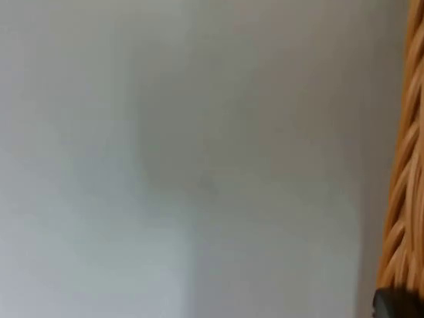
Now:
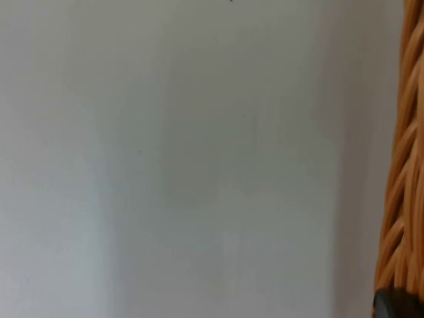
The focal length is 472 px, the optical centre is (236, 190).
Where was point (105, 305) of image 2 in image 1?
out of view
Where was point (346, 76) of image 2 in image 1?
out of view
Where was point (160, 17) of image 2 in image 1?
out of view
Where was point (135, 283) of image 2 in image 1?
out of view
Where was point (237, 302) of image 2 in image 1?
out of view
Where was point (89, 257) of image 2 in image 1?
out of view
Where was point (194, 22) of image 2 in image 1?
out of view
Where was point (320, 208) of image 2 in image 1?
out of view
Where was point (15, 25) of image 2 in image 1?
out of view
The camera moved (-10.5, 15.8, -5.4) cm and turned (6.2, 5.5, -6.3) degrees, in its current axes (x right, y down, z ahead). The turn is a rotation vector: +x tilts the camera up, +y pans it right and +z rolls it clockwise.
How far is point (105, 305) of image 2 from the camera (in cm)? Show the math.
In image 1: out of view, so can't triangulate
Depth by eye ≈ 18.9 cm
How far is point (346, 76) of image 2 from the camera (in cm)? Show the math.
In image 1: out of view, so can't triangulate
Depth by eye ≈ 20.5 cm
